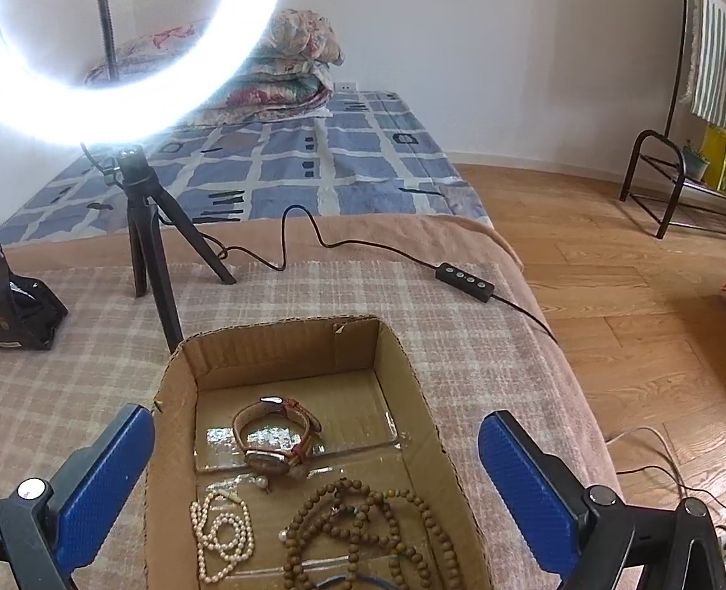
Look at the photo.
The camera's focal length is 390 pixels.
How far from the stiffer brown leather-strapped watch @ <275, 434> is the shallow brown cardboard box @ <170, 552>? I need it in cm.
around 12.3 centimeters

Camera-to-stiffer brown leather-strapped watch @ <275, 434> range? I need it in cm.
around 27.8 centimeters

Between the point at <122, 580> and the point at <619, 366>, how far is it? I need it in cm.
around 99.1 centimeters

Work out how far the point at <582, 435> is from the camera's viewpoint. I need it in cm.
around 29.4 centimeters

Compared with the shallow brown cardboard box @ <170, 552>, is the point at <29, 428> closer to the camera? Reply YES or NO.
NO

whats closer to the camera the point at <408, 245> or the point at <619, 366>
the point at <408, 245>

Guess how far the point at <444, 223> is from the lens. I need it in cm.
around 55.1 centimeters

